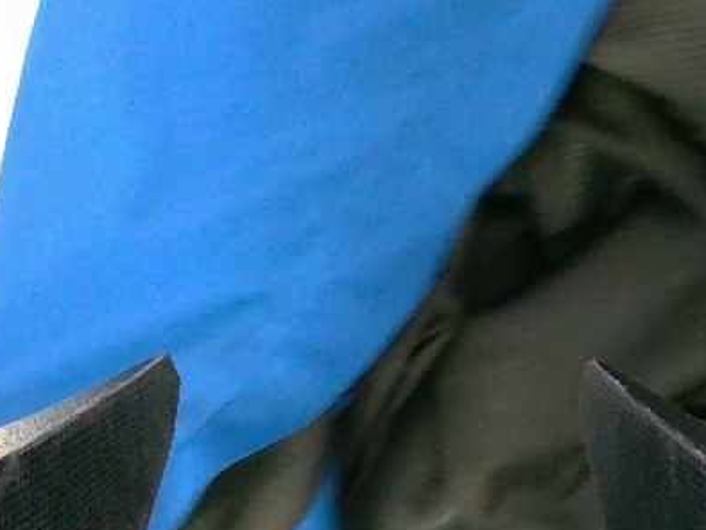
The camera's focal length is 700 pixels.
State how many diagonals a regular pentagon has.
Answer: A regular pentagon has five diagonals.
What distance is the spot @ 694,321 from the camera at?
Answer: roughly 234 millimetres
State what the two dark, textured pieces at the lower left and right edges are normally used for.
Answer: gripping and holding objects
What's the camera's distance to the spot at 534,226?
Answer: roughly 256 millimetres
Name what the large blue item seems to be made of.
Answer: fabric
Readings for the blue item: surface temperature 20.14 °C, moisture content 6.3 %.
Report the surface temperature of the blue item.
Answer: 20.14 °C
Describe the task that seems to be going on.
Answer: A gripper seems to be handling or reaching for blue and dark cloth items.
